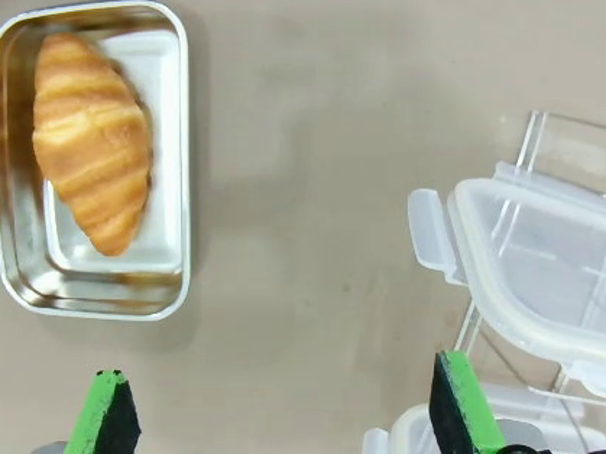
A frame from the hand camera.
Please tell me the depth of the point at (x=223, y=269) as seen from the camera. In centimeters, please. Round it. 35
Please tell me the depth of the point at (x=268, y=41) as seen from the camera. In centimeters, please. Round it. 32
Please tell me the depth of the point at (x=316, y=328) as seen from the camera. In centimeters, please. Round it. 36
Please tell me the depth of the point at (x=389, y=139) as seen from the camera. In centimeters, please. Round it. 33
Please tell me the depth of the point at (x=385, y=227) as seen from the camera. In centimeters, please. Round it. 34
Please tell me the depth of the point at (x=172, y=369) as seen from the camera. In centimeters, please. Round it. 37
